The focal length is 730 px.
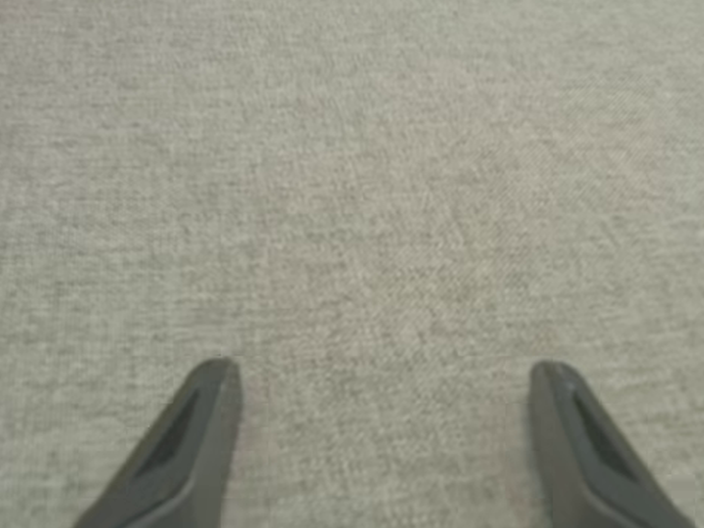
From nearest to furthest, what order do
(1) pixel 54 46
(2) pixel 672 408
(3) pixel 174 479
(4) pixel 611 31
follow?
(3) pixel 174 479
(2) pixel 672 408
(1) pixel 54 46
(4) pixel 611 31

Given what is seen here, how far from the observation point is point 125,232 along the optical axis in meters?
0.12

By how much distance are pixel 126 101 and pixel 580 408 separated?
114 mm

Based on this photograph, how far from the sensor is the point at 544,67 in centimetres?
18.5

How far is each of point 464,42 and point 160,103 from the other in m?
0.08

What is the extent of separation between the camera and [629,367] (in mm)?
110

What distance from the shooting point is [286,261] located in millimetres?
122

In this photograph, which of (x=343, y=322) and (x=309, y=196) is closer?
(x=343, y=322)

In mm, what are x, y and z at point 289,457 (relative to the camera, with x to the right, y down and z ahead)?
(-8, 26, 95)

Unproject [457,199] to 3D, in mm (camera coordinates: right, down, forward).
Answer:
(20, -12, 139)

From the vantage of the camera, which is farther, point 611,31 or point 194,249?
point 611,31

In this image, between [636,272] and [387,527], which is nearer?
[387,527]

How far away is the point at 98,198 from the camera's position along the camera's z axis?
0.13 meters

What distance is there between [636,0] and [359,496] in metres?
0.20

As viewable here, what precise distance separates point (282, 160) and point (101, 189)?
0.03m

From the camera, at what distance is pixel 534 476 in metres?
0.10

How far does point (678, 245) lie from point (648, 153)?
3.1 centimetres

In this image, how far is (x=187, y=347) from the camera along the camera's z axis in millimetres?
107

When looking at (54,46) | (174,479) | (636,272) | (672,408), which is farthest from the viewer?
(54,46)

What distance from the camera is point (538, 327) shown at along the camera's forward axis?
0.378 ft

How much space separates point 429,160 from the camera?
14.8 centimetres

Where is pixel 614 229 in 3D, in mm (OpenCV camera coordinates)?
(49, -6, 136)

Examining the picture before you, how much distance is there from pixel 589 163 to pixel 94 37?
0.12m
